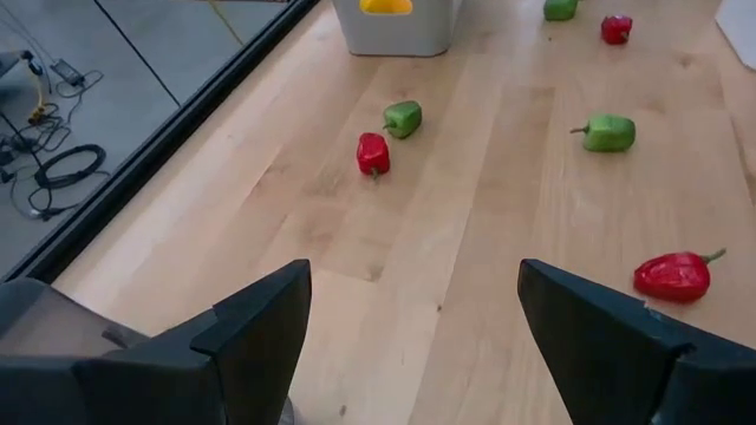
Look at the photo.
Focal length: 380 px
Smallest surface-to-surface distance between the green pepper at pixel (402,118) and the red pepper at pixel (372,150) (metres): 0.02 meters
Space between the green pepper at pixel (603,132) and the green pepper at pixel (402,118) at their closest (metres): 0.13 meters
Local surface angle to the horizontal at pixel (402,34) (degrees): 88 deg
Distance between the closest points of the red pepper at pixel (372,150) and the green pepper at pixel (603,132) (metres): 0.15 meters
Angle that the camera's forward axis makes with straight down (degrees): 40 deg
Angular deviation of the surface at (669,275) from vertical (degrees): 69 deg
